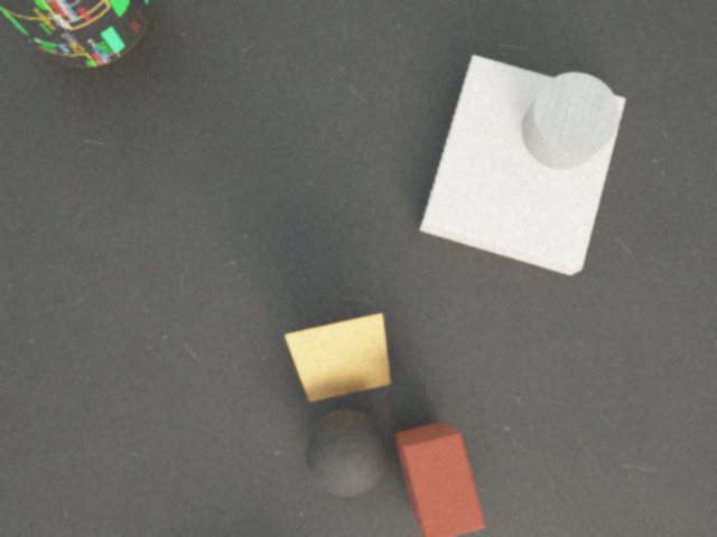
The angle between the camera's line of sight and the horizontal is 81°.
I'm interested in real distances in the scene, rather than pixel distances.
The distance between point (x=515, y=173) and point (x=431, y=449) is 15.8 centimetres.
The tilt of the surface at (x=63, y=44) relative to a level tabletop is 90°.
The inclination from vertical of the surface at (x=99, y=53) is 0°.
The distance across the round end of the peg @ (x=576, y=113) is 4.3 centimetres.
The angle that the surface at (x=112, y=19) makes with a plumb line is 0°.
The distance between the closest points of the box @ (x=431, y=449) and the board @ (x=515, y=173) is 9.8 centimetres.
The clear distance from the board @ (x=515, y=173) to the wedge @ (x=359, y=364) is 5.9 centimetres.
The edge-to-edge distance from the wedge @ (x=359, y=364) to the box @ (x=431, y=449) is 2.6 centimetres.
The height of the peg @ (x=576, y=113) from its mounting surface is 2.7 centimetres.
